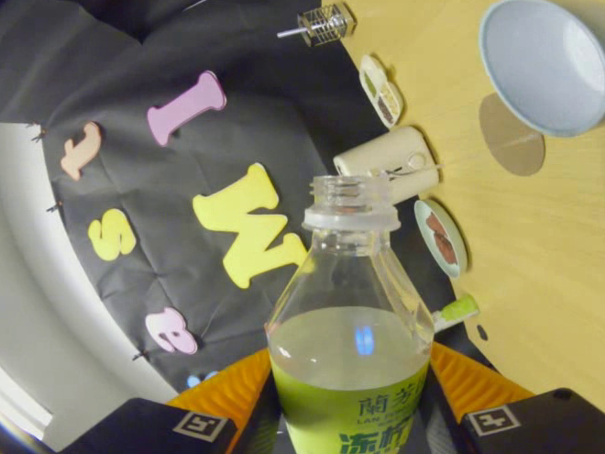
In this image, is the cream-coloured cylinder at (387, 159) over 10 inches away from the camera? Yes.
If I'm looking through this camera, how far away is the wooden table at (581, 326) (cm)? 21.3 centimeters.
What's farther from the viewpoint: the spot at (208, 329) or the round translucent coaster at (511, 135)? The spot at (208, 329).
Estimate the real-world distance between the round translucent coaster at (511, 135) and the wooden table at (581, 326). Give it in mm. 284 millimeters.
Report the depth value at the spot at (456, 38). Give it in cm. 23.7 centimeters.
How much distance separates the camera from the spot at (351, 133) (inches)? 29.2 inches.
